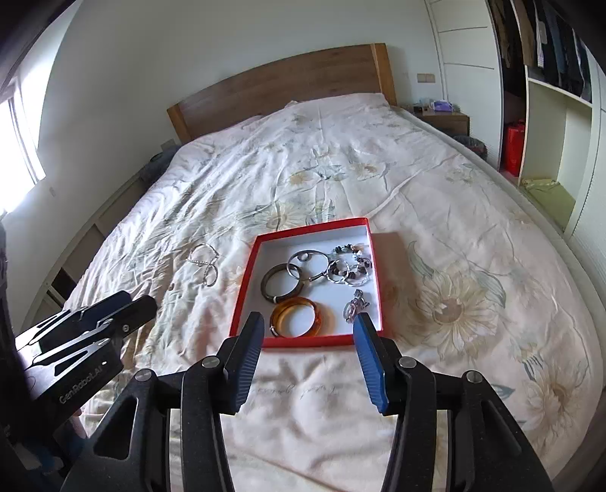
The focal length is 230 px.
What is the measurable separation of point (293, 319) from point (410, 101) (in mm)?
2033

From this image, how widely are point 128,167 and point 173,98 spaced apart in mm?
728

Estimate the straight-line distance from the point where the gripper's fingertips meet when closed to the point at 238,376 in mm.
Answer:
63

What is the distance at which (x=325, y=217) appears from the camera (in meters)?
0.467

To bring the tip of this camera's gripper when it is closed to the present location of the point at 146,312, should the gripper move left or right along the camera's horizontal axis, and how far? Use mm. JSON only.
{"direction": "left", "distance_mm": 121}

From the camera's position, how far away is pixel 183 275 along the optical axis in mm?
470

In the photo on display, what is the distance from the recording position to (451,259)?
31.6 centimetres

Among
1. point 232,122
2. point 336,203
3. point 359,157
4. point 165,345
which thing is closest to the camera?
point 165,345

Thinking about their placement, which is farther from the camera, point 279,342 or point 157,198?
point 157,198

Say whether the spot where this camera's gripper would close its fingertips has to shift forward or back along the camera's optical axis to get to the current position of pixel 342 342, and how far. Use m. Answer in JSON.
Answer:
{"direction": "forward", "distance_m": 0.138}

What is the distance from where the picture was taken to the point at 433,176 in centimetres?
47.2

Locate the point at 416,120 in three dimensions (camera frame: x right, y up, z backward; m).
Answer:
(0.581, 0.740, -1.003)

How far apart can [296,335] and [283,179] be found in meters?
0.488

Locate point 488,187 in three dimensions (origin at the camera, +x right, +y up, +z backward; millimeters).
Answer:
(396, 156, -386)

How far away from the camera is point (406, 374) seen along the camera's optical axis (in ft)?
0.229

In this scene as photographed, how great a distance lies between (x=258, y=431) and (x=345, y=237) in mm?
333

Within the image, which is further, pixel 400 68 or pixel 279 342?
pixel 400 68

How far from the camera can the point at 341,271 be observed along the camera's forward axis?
360mm

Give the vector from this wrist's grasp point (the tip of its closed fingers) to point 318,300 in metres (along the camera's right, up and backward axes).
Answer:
(0.013, -0.026, -0.213)

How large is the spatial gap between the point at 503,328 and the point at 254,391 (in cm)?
33.8

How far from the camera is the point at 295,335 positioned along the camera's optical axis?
31.1 centimetres

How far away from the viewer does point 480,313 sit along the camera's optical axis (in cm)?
24.4

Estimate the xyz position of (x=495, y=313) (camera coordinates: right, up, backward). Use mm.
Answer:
(252, -75, -233)

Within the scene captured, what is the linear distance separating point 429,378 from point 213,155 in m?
1.440

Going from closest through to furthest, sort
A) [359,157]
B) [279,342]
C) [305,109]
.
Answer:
1. [279,342]
2. [359,157]
3. [305,109]

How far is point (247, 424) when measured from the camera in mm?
229
